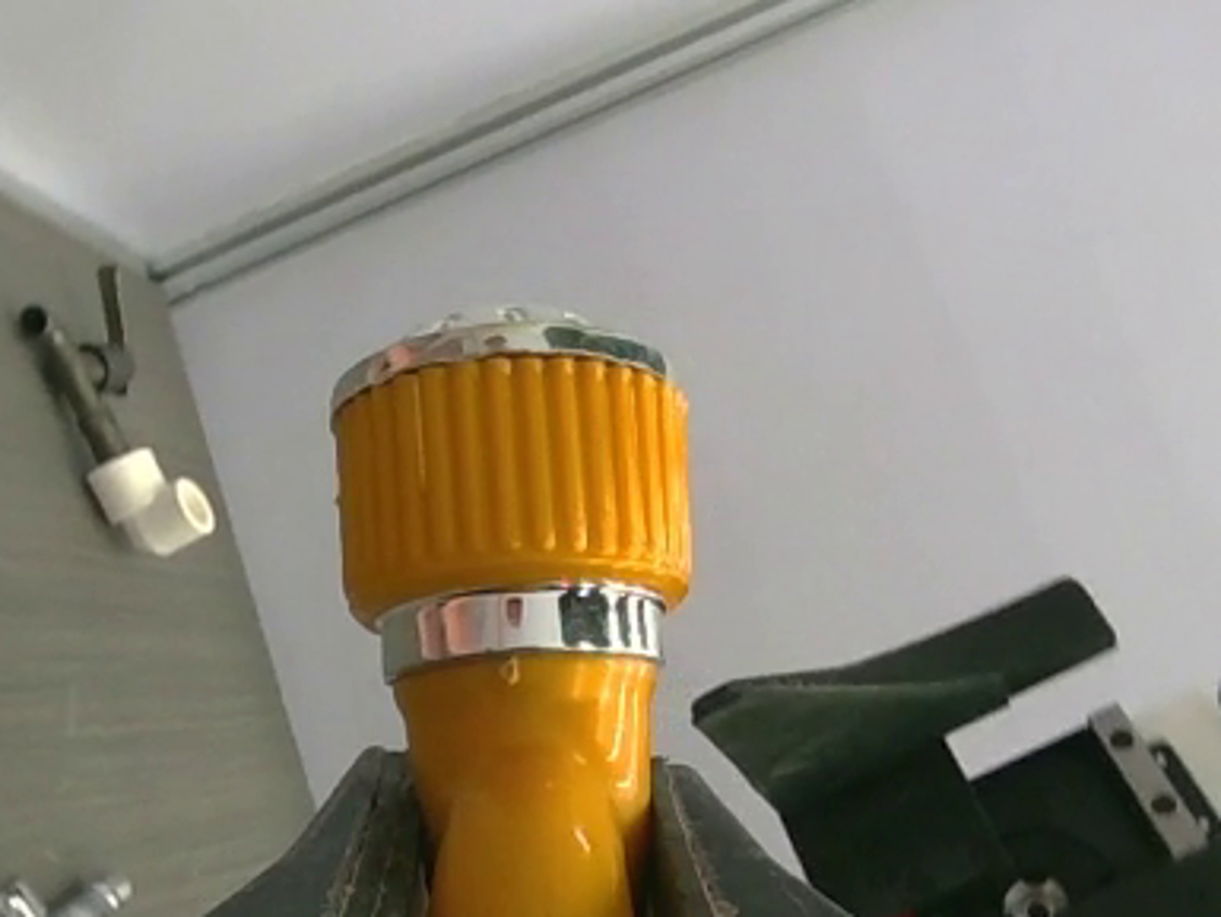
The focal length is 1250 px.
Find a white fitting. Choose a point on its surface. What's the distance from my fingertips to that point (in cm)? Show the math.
Where the fingertips would meet: at (536, 781), depth ~ 14.9 cm
White fitting: at (163, 512), depth ~ 68.1 cm
Forward = object depth - fingertip depth = 68.1 - 14.9 = 53.2 cm
Right of the fingertips ~ -21.6 cm
Down from the fingertips ~ -8.2 cm
Straight-line distance = sqrt(forward**2 + right**2 + down**2) = sqrt(53.2**2 + (-21.6)**2 + (-8.2)**2) = 58.0 cm
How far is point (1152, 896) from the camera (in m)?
0.303
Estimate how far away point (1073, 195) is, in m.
0.794
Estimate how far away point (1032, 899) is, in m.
0.326
